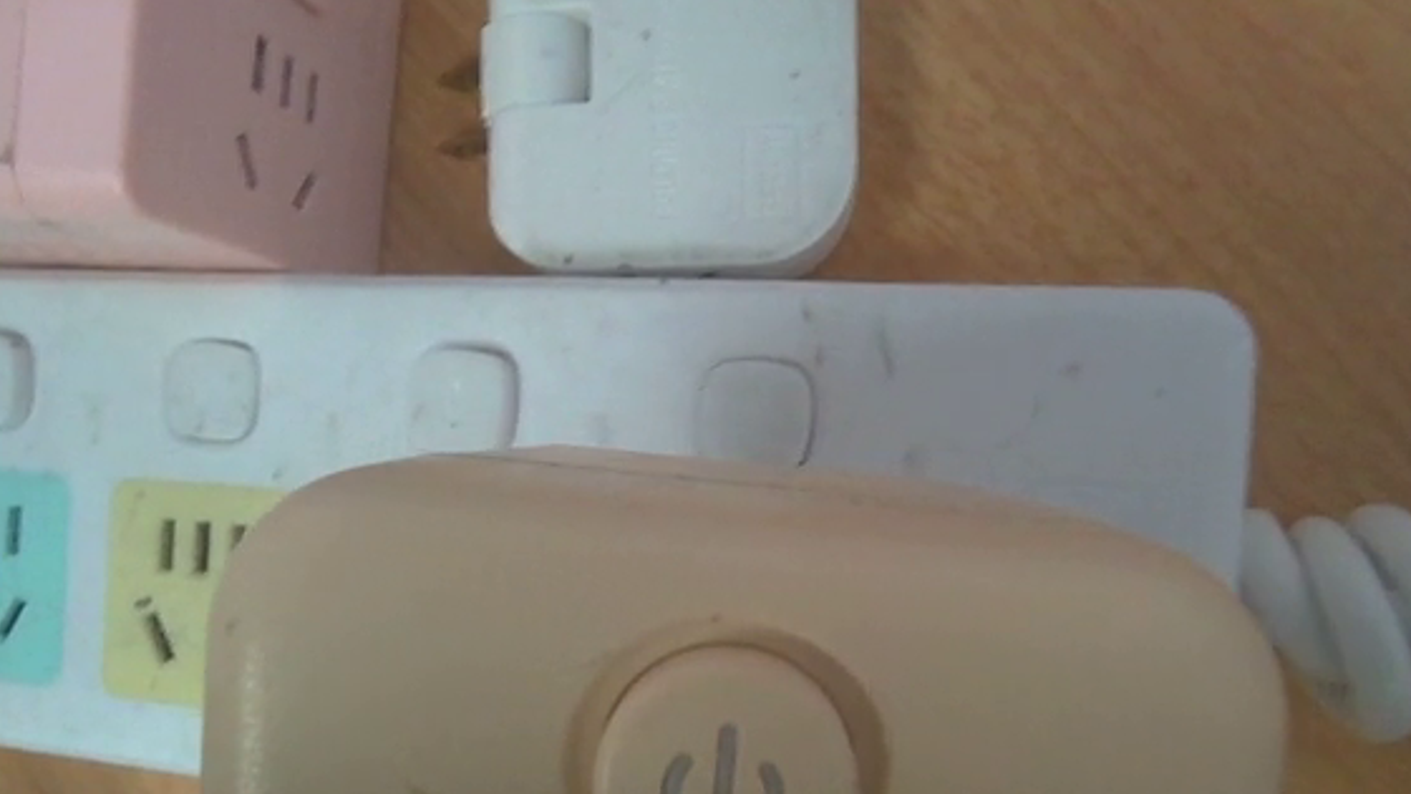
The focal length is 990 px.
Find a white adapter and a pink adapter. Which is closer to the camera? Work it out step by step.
White adapter: at (671, 46), depth ≈ 14.5 cm
Pink adapter: at (144, 84), depth ≈ 12.0 cm
Depths: 12.0 < 14.5
Closer: pink adapter
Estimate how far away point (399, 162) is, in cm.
17.4
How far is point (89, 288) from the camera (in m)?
0.153
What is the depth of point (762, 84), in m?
0.142
